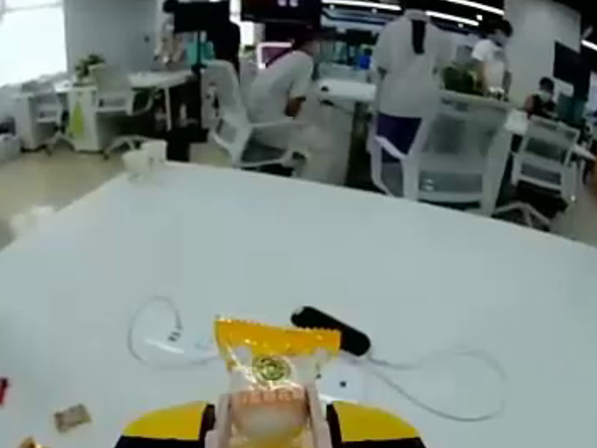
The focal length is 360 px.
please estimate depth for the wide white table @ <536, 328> About 50.5 centimeters.
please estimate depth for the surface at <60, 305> About 47.3 centimeters.
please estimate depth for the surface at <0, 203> About 237.3 centimeters.
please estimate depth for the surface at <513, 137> About 232.9 centimeters.
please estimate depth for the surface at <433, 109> About 134.2 centimeters.
